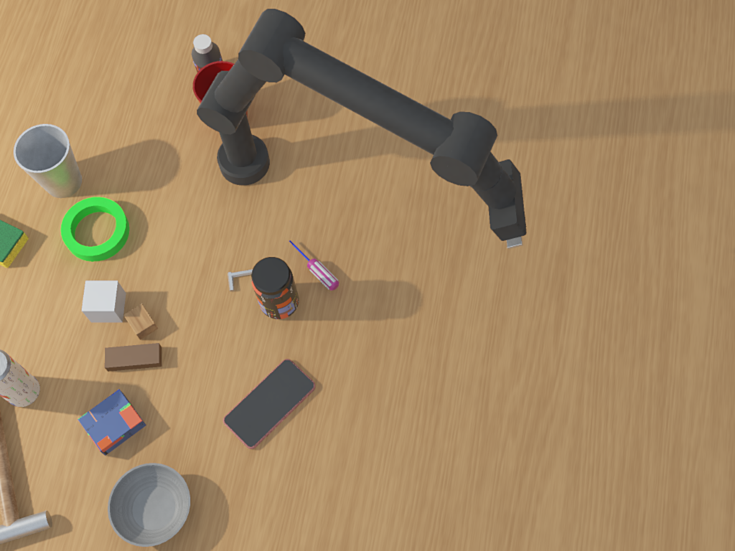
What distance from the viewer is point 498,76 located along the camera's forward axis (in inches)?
70.00

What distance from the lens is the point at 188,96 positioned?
1786 mm

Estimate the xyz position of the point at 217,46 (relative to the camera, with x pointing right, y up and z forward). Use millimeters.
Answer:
(-260, 395, 1735)

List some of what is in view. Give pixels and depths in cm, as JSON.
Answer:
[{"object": "jar", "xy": [275, 288], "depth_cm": 150.9}, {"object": "screwdriver", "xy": [320, 272], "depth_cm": 162.1}]

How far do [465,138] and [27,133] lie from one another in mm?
773

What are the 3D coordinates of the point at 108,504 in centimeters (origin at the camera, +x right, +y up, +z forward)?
(-37.9, -33.5, 147.1)

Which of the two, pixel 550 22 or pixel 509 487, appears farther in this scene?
pixel 550 22

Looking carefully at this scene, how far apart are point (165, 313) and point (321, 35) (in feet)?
1.936

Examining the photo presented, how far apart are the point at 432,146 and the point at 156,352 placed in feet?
1.903

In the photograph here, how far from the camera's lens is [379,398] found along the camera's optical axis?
1.555 m

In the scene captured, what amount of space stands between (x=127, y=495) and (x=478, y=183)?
0.697 meters

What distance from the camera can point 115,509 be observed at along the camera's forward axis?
58.28 inches

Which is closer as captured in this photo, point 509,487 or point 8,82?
point 509,487

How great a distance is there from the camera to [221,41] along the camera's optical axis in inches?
72.04

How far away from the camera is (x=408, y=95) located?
176.9 centimetres

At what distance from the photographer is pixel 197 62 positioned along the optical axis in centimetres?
172.8

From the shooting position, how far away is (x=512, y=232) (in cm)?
140.1

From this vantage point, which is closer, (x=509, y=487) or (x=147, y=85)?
(x=509, y=487)
